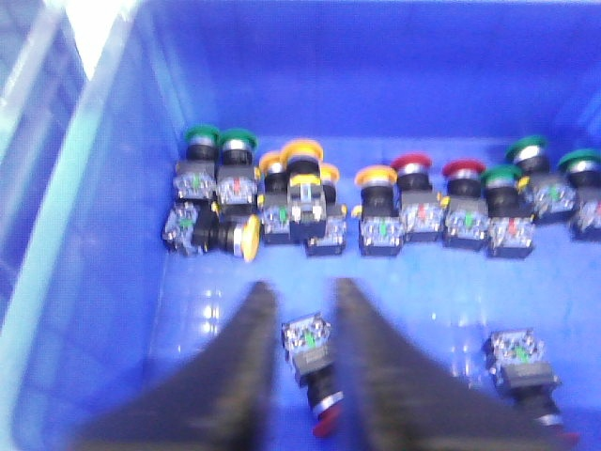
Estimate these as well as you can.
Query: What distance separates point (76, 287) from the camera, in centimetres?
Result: The camera is 24.5 cm from point (76, 287).
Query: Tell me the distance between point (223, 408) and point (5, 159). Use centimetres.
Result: Just about 26.1 cm.
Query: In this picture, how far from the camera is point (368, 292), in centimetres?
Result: Looks like 39.1 cm.
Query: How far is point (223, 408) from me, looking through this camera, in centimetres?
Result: The depth is 6.4 cm.
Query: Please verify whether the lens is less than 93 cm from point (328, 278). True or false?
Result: true
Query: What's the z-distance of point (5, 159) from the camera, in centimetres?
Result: Close to 26.5 cm.
